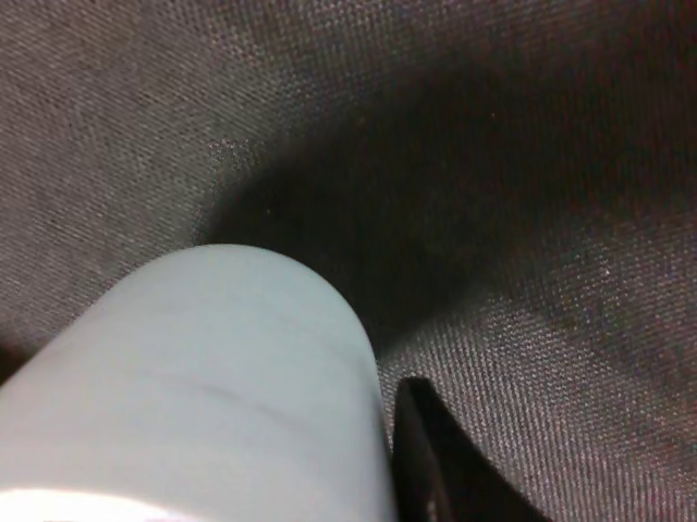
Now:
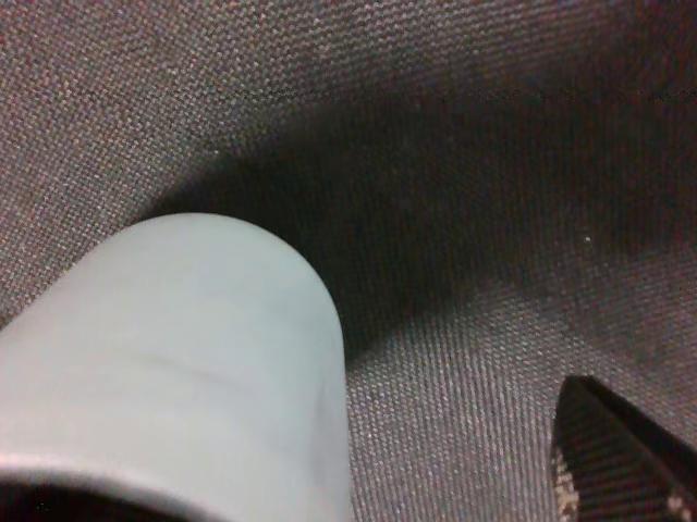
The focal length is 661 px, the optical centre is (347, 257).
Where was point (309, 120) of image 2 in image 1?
[349, 178]
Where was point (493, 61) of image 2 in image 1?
[511, 120]
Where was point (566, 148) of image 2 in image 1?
[582, 193]
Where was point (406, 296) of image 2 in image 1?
[442, 330]
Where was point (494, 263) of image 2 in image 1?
[522, 298]
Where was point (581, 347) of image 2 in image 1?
[607, 372]
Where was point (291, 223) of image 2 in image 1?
[335, 269]
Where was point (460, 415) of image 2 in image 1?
[497, 439]
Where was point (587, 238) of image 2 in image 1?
[606, 272]
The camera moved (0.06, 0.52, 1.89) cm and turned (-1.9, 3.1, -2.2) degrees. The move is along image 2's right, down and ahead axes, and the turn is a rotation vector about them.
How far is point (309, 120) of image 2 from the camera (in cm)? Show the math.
Same point in image 1: (349, 178)
Lens distortion: small
Corrected for the turn = (349, 178) rotated by (1.9, -3.1, 2.2) degrees = (317, 155)
Shift in y = 155 - 120 = 35 px
Pixels from centre = 155 - 257 = -102 px
Depth = (focal length × move down - pixels from centre × move ahead) / shift = (661 × 0.52 - (-102) × 1.89) / 35 = (343.72 - (-192.78)) / 35 = 536.5 / 35 = 15.3 cm
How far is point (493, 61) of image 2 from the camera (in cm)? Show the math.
Same point in image 1: (511, 120)
Lens distortion: small
Corrected for the turn = (511, 120) rotated by (1.9, -3.1, 2.2) degrees = (480, 104)
Shift in y = 104 - 61 = 43 px
Pixels from centre = 104 - 257 = -153 px
Depth = (focal length × move down - pixels from centre × move ahead) / shift = (661 × 0.52 - (-153) × 1.89) / 43 = (343.72 - (-289.17)) / 43 = 632.89 / 43 = 14.7 cm
